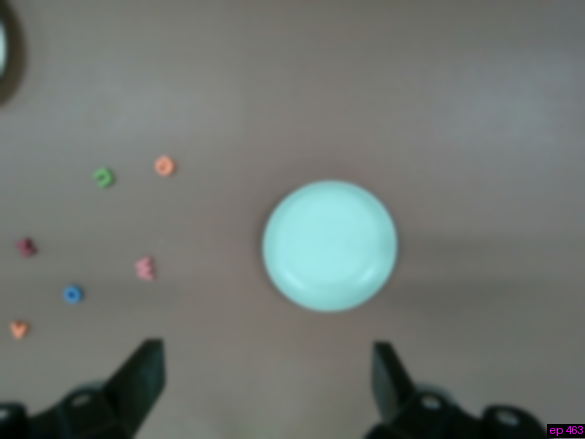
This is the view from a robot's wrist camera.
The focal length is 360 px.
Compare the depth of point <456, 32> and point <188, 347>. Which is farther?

point <188, 347>

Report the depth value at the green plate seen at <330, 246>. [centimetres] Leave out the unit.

54.9

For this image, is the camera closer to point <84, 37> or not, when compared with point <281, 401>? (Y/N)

Y

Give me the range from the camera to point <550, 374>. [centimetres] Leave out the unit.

58.7

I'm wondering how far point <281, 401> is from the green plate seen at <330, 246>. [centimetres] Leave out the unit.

28.5

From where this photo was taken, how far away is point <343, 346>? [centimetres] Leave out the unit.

58.3

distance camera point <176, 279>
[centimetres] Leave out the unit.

56.7

